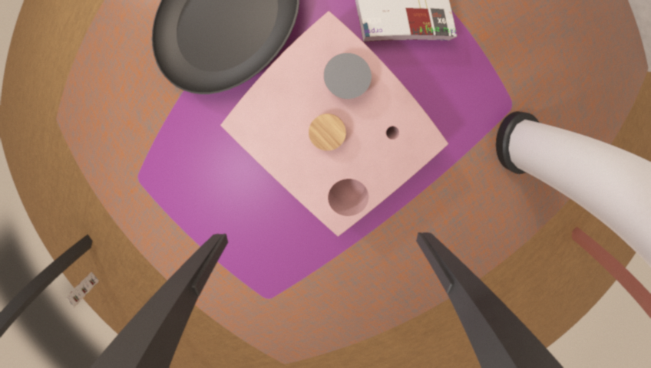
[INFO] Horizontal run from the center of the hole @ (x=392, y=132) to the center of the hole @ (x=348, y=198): 8.2 centimeters
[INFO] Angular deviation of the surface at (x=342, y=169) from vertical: 90 deg
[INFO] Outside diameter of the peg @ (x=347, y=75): 4.2 centimeters
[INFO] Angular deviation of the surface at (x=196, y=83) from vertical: 56 deg
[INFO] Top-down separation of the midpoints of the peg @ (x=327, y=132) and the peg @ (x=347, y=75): 5.6 centimeters
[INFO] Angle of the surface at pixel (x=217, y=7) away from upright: 90 deg
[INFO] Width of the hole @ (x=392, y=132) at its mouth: 1.4 centimeters
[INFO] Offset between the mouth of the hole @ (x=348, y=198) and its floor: 3.9 centimeters
